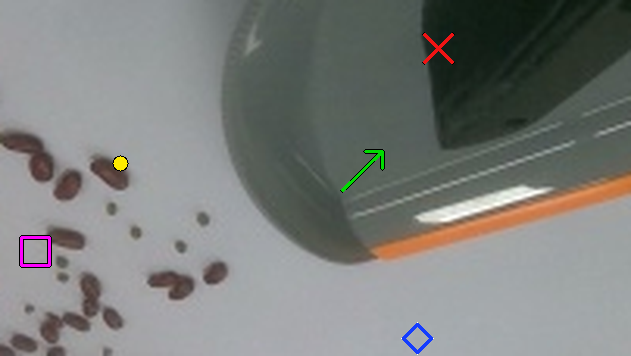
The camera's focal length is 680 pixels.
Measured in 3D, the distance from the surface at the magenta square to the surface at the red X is 0.244 m.
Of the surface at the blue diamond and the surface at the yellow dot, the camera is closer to the surface at the yellow dot.
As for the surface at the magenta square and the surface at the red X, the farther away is the surface at the magenta square.
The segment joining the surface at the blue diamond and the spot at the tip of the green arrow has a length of 0.130 m.
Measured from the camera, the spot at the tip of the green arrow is 0.225 m away.
